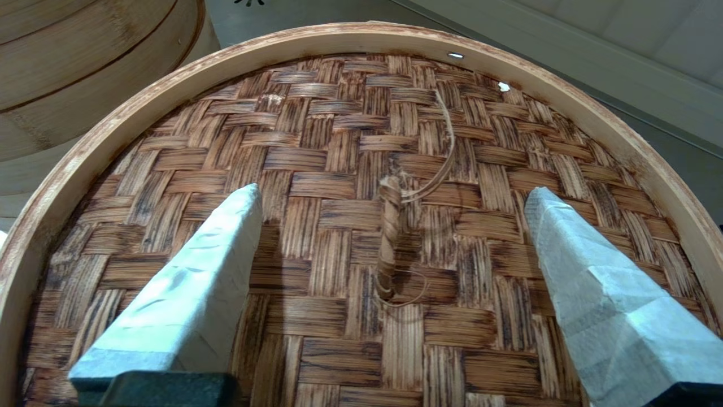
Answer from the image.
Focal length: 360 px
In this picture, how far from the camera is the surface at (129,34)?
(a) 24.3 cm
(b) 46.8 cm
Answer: a
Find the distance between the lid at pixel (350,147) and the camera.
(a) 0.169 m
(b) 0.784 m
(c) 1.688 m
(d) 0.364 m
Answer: a
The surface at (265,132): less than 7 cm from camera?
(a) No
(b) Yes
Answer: a
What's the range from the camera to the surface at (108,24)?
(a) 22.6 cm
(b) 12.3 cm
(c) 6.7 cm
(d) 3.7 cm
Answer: a
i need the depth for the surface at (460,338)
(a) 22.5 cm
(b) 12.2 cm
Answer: b
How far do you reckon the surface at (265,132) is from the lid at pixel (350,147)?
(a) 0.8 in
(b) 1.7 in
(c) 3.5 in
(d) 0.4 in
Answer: b
